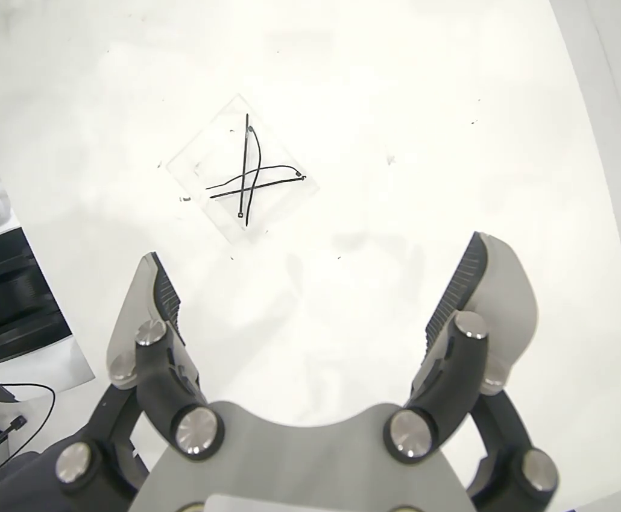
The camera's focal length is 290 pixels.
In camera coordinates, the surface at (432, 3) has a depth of 0.23 meters.
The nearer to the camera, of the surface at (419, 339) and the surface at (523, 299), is the surface at (523, 299).
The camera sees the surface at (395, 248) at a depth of 0.28 meters.
